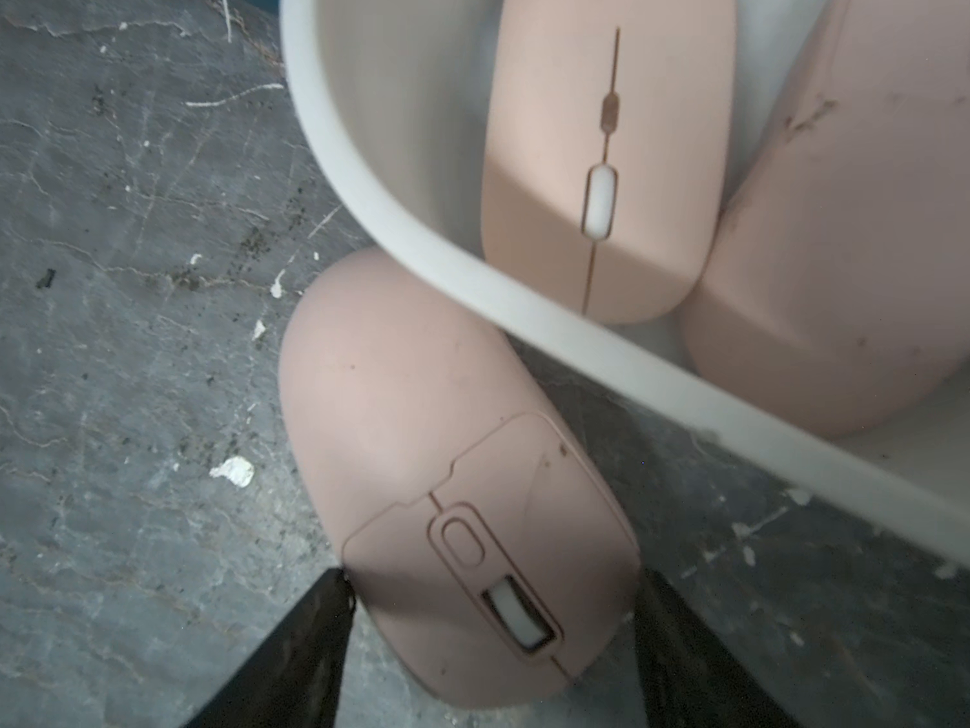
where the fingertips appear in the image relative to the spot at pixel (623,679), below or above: Above.
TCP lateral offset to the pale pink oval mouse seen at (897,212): 75 millimetres to the right.
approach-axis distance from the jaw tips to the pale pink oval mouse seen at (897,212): 21 millimetres.
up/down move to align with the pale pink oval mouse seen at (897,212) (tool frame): 71 millimetres up.
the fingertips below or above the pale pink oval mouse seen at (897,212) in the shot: Below.
